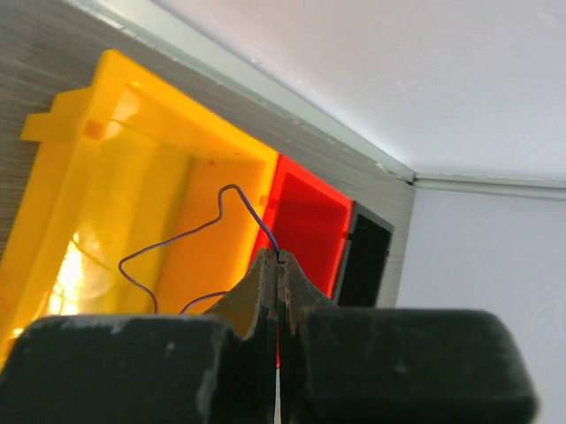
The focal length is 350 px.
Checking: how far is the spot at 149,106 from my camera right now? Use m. 0.173 meters
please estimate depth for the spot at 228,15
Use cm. 25.7 centimeters
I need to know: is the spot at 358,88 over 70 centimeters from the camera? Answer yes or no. No
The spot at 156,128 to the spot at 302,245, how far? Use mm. 178 millimeters
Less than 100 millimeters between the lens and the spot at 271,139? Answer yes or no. No
